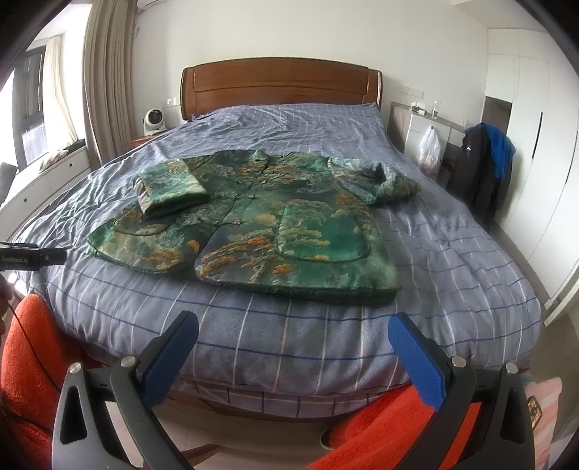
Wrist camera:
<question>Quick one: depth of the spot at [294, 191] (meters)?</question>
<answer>Close to 0.490 m.</answer>
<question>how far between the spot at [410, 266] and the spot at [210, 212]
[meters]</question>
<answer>I get 0.378 m.</answer>
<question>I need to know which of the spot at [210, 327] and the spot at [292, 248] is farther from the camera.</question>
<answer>The spot at [292, 248] lies farther out.</answer>
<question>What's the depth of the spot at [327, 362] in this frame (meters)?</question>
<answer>Somewhere near 0.242 m.</answer>
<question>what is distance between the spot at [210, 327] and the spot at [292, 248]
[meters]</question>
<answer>0.158 m</answer>
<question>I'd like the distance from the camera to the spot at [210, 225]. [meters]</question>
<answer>That's 0.371 m.</answer>
